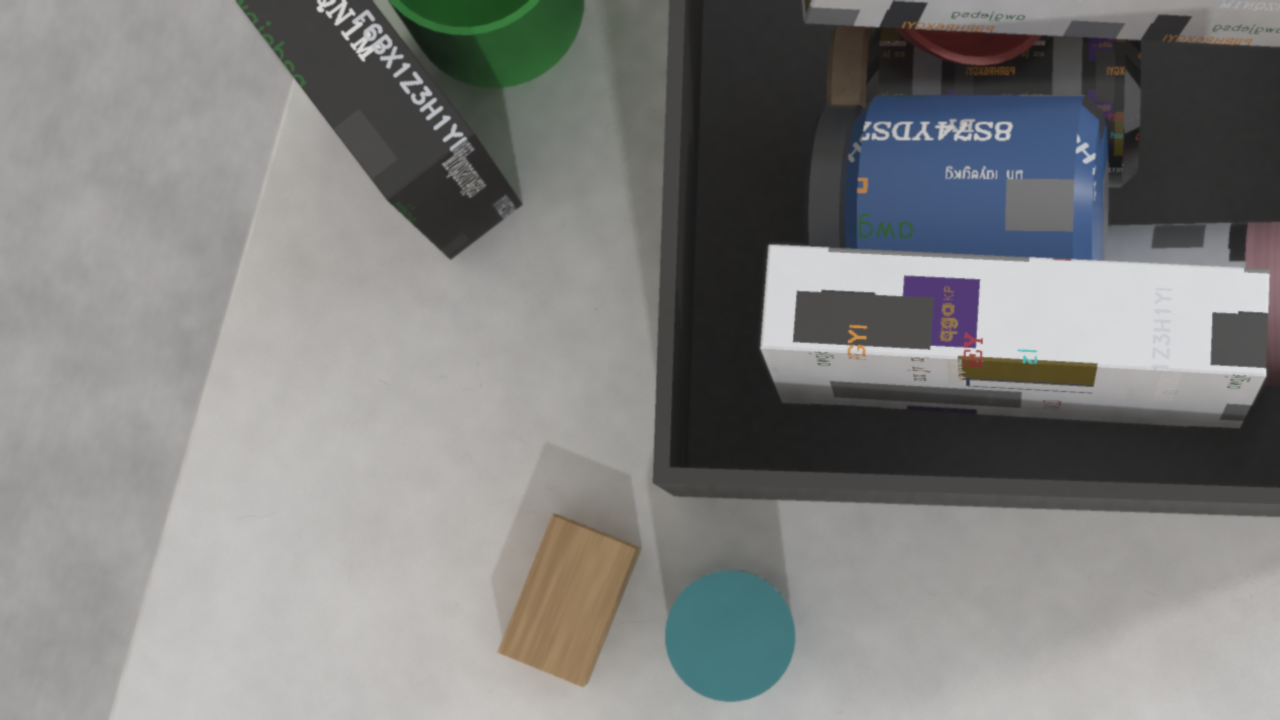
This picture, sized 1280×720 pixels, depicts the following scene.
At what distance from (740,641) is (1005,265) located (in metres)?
0.239

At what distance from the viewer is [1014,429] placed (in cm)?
103.6

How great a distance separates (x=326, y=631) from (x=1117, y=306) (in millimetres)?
407

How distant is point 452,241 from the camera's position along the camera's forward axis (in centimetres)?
102.1

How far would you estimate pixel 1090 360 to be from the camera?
2.583 ft

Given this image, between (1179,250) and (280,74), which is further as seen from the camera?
(280,74)

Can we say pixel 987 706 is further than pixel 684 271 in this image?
Yes

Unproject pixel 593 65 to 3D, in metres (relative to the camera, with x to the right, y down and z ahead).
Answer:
(-0.020, -0.127, 1.060)

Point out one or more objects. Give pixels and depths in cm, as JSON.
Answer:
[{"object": "jar", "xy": [961, 176], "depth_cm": 86.2}, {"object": "cylinder", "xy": [730, 635], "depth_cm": 97.3}]

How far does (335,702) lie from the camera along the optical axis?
1044mm

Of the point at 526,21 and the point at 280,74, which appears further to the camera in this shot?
the point at 280,74

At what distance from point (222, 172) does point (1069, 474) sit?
1.068 metres

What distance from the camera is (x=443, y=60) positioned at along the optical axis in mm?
1020

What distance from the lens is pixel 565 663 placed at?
3.310 ft

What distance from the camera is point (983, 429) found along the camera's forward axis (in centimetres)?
103.7

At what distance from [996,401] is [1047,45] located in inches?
6.21

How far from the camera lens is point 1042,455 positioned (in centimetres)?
103.5

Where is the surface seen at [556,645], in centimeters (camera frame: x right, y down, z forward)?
(-3.4, 11.7, 101.0)
